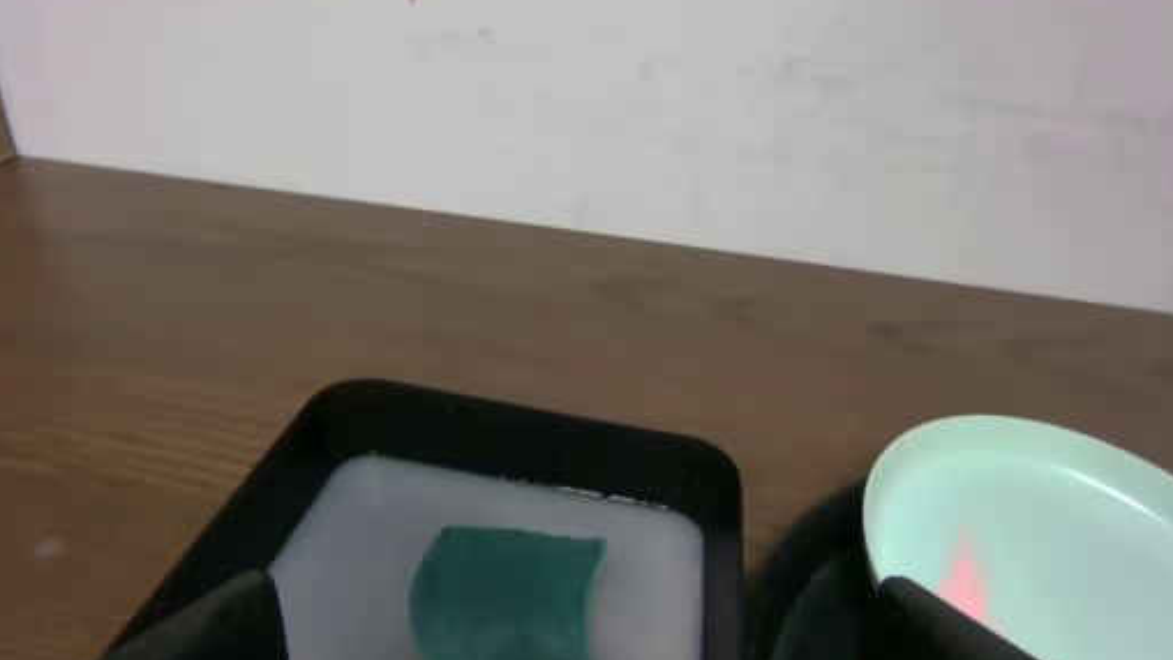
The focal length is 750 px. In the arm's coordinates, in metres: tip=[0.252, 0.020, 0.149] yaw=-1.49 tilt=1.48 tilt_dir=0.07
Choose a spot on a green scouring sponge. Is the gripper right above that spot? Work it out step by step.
Green scouring sponge: at (506, 580)
Where the gripper would land: below the picture
Gap right in the picture ≈ -0.009 m
Gap up in the picture ≈ 0.119 m
Picture right, in the arm's axes = (cos(yaw), sin(yaw)) = (cos(-1.49), sin(-1.49)) = (0.081, -0.997)
Picture up, in the arm's axes = (-sin(yaw), cos(yaw)) = (0.997, 0.081)
Move = gap right × picture right + gap up × picture up = -0.009 × (0.081, -0.997) + 0.119 × (0.997, 0.081) = (0.118, 0.019) m
New position = tip + move = (0.252, 0.020) + (0.118, 0.019) = (0.370, 0.039) m
Length of the move = √(0.118² + 0.019²) = 0.120 m
Lined up (within 0.02 m)? 0.120 ≥ 0.02, so no
